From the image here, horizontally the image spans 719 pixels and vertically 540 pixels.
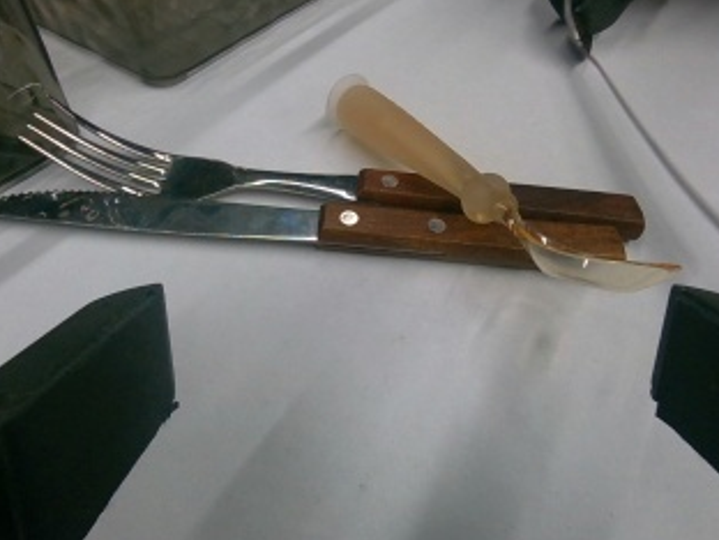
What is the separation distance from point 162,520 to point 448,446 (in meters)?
0.07

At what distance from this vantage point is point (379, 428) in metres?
0.13

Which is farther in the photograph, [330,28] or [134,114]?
[330,28]

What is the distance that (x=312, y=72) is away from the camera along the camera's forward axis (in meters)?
0.22

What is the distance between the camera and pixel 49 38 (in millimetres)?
219

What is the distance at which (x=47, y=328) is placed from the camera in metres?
0.14

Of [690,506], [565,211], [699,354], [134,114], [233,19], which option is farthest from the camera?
[233,19]

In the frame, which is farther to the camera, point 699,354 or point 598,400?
point 598,400

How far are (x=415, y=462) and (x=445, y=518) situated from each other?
0.046ft

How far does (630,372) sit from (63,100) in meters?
0.20

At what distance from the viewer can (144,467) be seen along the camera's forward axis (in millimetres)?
117

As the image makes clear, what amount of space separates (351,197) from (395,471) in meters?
0.09

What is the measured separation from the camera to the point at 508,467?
124 mm

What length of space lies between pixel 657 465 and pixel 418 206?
99 mm

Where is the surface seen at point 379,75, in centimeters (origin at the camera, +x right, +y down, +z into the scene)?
(0.9, -8.8, 22.4)

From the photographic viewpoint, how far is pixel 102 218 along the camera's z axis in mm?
157

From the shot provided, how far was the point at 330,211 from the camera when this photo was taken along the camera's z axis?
0.519ft

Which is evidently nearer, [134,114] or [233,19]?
[134,114]

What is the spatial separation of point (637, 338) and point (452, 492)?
3.00 inches

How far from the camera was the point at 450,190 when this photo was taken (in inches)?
6.23

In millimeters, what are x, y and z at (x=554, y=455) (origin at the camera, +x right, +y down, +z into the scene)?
(50, 47, 127)

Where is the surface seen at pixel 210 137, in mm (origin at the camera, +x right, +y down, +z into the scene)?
(-56, -50, 189)

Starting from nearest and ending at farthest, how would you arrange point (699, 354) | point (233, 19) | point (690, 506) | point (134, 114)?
point (699, 354) < point (690, 506) < point (134, 114) < point (233, 19)
